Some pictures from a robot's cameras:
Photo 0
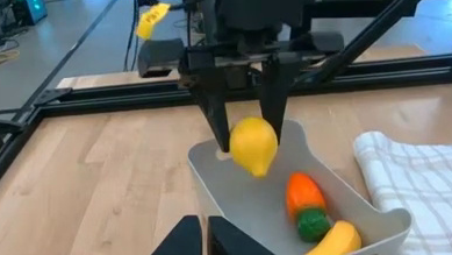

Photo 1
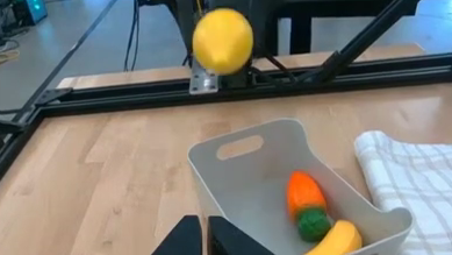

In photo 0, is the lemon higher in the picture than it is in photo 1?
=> no
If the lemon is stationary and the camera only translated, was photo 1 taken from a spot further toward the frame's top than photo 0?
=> no
